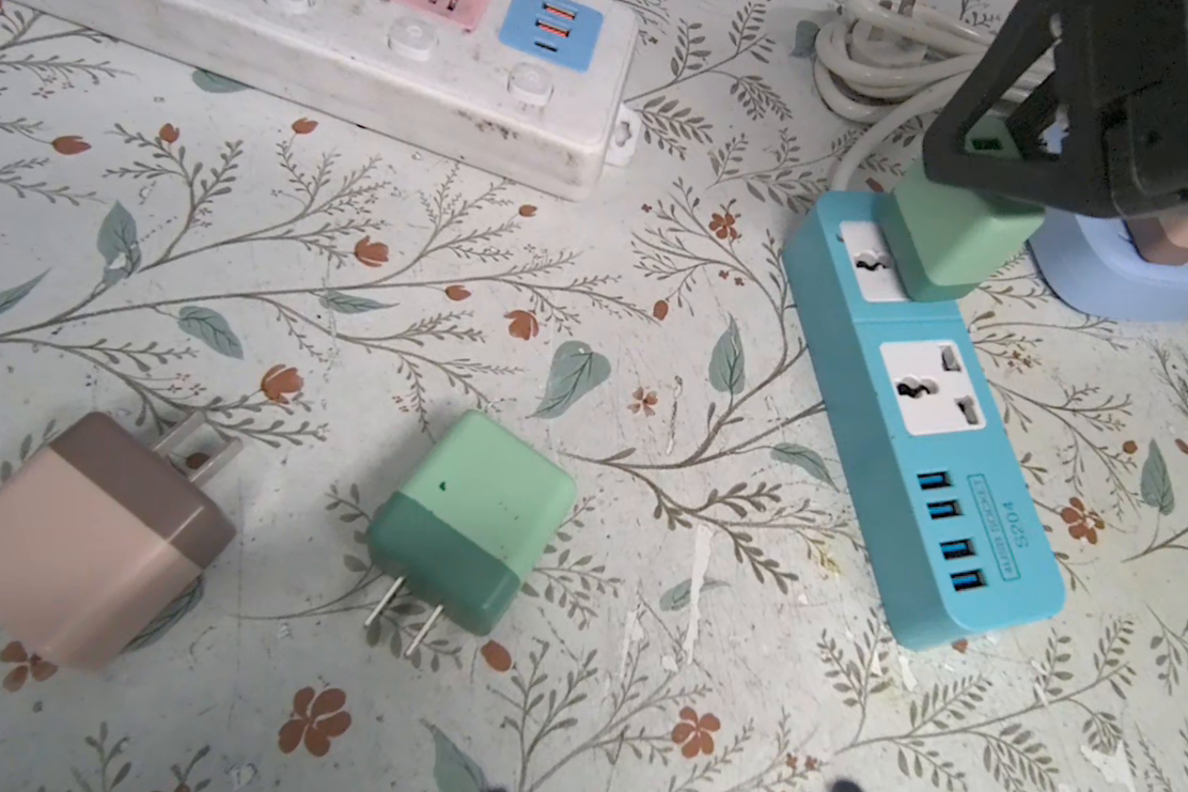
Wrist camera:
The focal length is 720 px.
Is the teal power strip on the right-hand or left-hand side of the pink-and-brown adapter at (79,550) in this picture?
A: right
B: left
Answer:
A: right
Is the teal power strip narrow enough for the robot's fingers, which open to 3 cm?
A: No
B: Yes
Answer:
A: No
